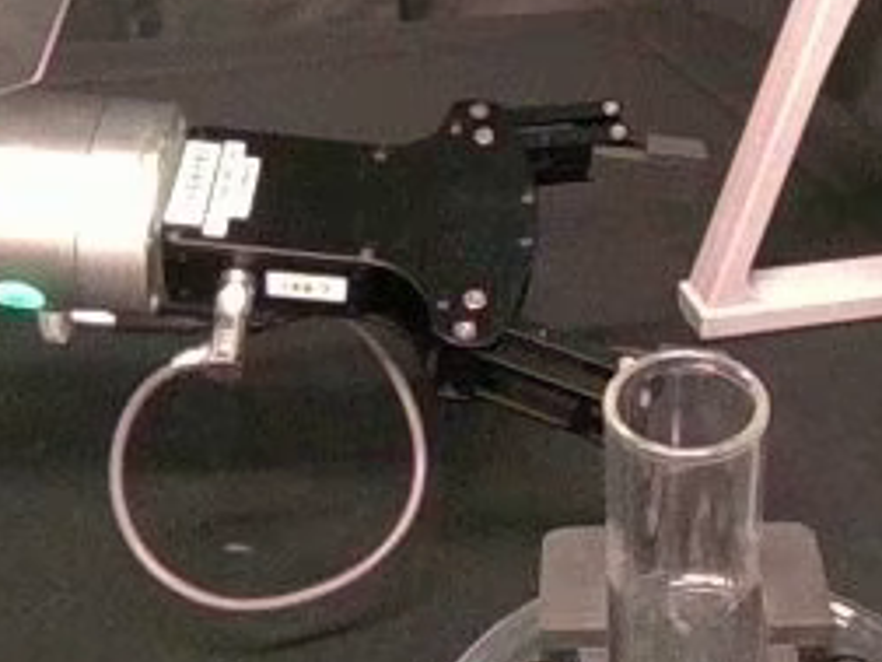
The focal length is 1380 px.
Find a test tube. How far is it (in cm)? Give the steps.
Pixel: (684, 408)
Edges: (610, 600), (761, 600)
Size in pixels = 761 - 610 = 151 px
Physical size: about 1.5 cm
Depth = focal length * physical size / size in pixels = 1380 * 1.5 / 151 = 13.7 cm
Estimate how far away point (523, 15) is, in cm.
84.1
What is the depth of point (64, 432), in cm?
45.3
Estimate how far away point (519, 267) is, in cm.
36.2
